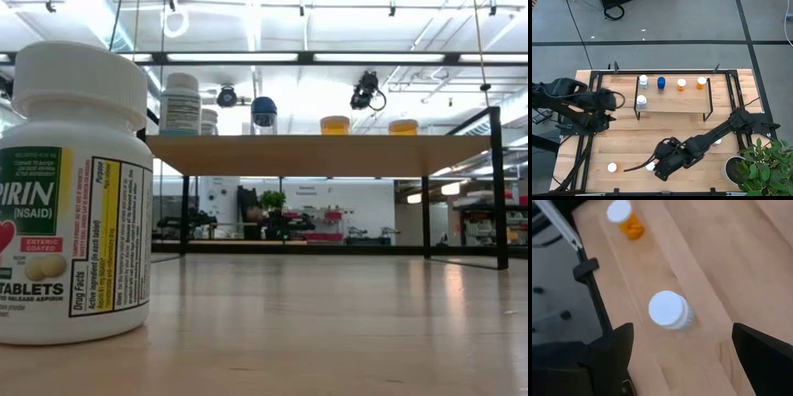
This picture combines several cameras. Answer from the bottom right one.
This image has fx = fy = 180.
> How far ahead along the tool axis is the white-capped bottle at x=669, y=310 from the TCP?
10 cm or so.
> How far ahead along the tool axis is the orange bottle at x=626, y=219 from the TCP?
23 cm or so.
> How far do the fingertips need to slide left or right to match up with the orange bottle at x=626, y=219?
I'd say 8 cm left.
